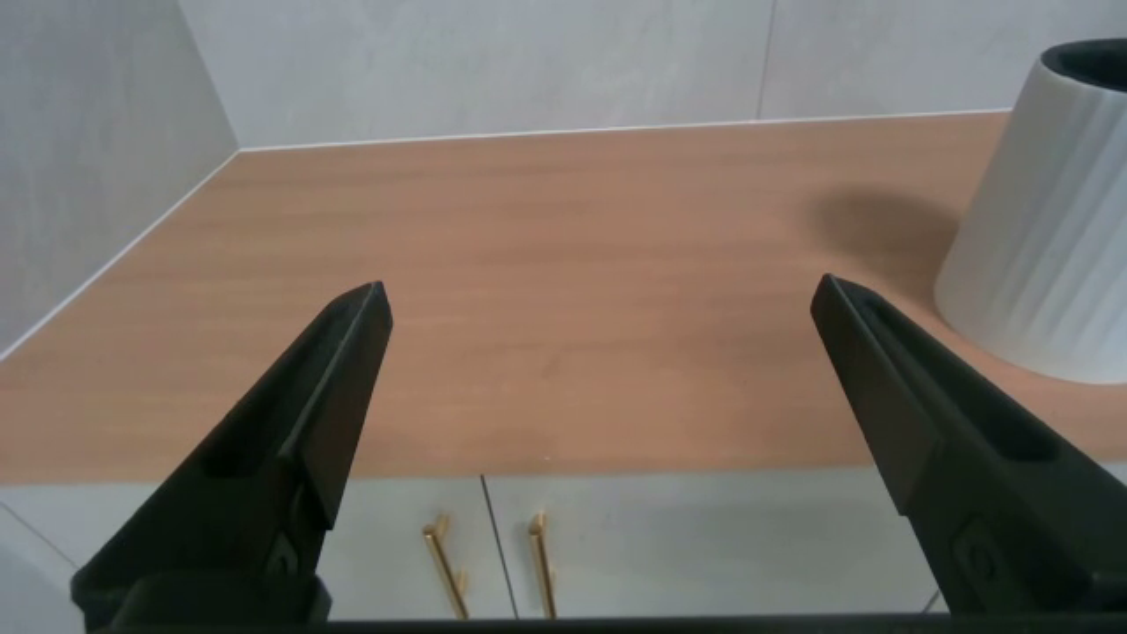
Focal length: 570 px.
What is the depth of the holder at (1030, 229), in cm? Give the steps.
Actual size ≈ 21.2 cm
Edge pixels: (1030, 74), (1030, 368)
Size in the image = 368 - 74 = 294 px
Depth = focal length * actual size / size in the image = 570 * 21.2 / 294 = 41.1 cm
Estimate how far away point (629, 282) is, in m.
0.55
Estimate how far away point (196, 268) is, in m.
0.60
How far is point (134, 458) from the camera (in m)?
0.41
